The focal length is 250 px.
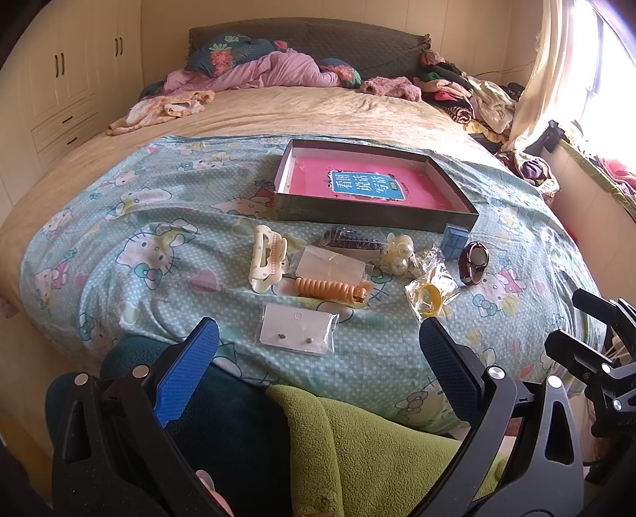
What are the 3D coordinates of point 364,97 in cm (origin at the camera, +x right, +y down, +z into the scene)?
(26.0, -86.1, 113.8)

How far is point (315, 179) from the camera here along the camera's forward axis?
0.404 m

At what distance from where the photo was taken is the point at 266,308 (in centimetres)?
22.9

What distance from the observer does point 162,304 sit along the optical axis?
226mm

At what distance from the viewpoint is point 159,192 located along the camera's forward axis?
358 millimetres

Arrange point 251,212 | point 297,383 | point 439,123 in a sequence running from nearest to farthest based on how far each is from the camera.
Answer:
point 297,383
point 251,212
point 439,123

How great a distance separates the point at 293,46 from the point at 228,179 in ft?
6.374

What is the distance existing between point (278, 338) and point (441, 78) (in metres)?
2.031

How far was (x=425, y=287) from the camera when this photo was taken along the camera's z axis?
0.791 ft

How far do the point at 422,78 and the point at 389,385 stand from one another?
217.9cm

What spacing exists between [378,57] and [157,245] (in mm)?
2185

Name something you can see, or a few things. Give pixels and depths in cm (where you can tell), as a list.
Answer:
- shallow tray box (369, 210): 30.5 cm
- bed (99, 222)

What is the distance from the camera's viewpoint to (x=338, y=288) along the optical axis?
0.239 metres

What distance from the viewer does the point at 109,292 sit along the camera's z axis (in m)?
0.220

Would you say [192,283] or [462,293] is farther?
[462,293]

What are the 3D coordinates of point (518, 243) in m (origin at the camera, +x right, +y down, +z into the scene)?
(0.364, -0.018, 0.334)

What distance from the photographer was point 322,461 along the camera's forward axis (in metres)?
0.116

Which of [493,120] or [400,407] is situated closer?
[400,407]
